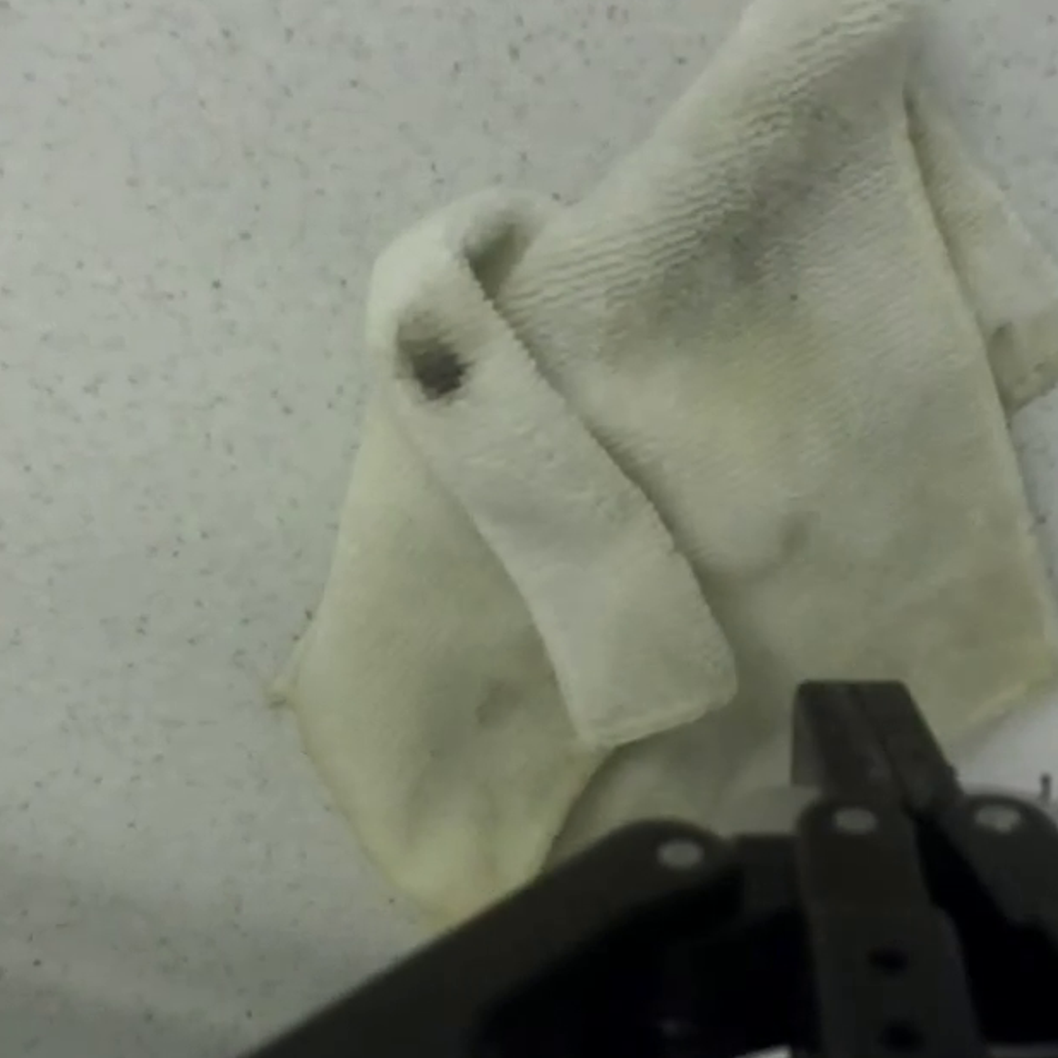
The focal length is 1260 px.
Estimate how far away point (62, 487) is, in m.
0.271
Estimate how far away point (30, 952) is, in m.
0.328
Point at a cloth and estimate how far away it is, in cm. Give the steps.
Pixel: (688, 504)
Edges: (294, 661), (1048, 263)
Apparent span = √((1048 − 294)² + (661 − 263)²) = 853 px
Real span ≈ 18.2 cm
Distance from the camera = focal length × real span / apparent span = 1260 × 18.2 / 853 = 26.9 cm
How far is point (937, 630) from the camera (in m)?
0.288
